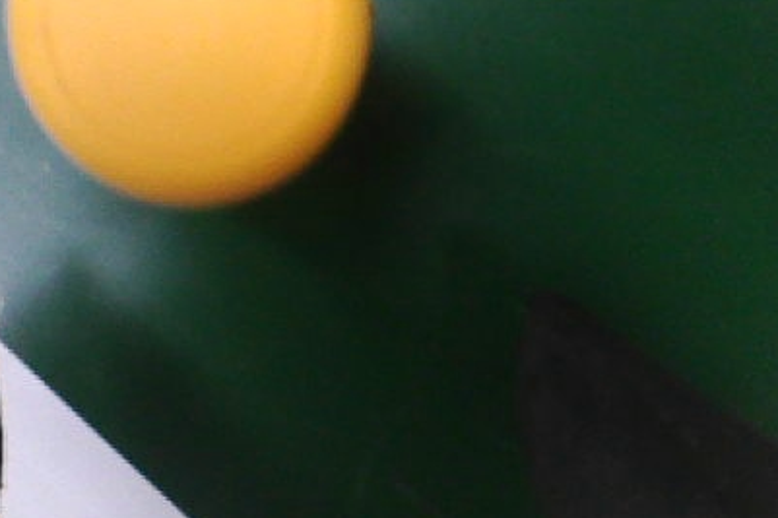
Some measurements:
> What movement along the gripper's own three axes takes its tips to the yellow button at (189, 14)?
8 mm left, 50 mm up and 16 mm back to get there.
